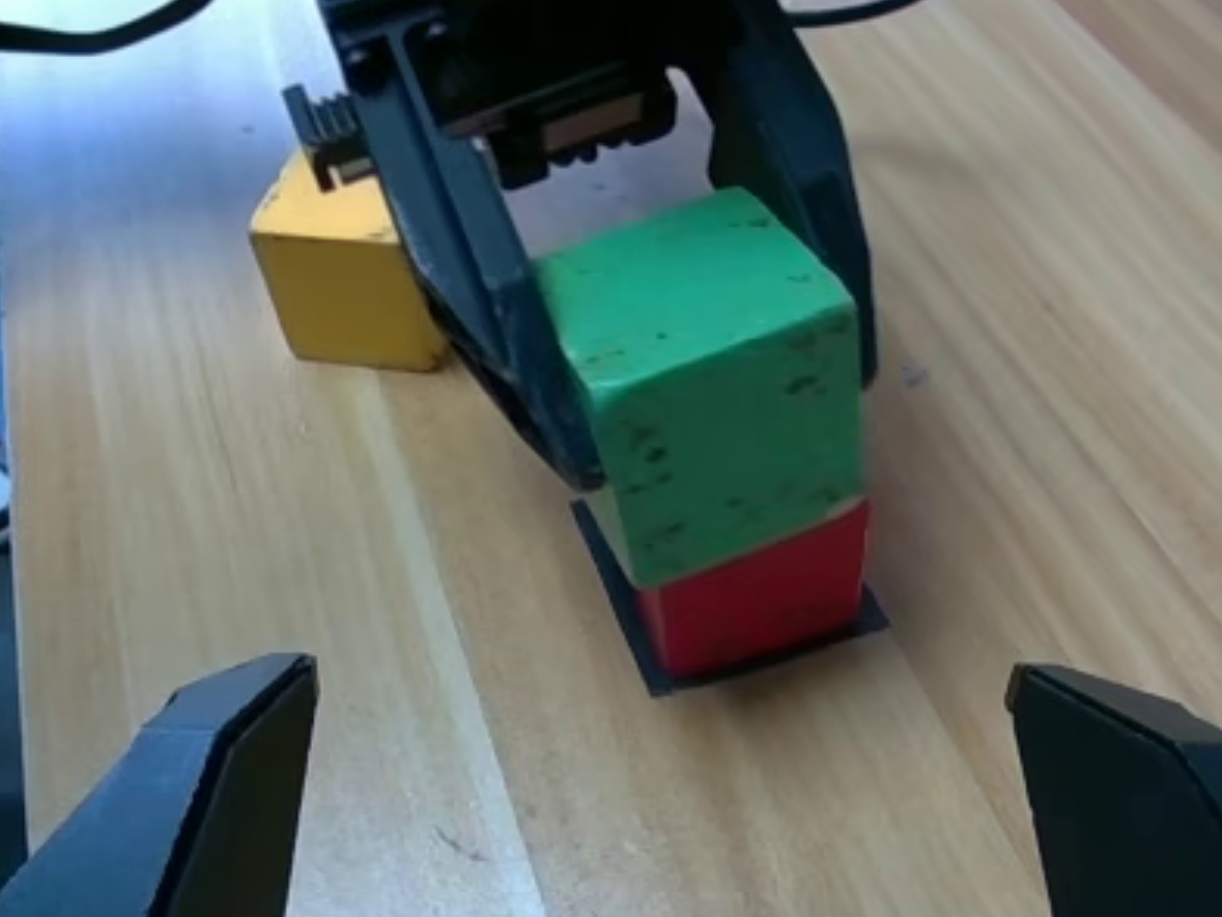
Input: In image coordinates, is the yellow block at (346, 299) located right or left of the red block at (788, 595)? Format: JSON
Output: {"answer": "left"}
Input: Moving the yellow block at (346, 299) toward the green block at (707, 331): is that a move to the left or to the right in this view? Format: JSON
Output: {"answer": "right"}
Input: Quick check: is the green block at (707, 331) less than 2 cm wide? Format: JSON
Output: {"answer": false}
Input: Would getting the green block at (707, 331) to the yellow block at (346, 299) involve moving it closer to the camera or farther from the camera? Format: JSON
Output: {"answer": "farther"}
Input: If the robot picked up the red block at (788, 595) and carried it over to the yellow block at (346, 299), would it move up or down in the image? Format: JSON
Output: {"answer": "up"}
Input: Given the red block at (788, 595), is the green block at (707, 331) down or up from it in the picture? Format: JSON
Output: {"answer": "up"}
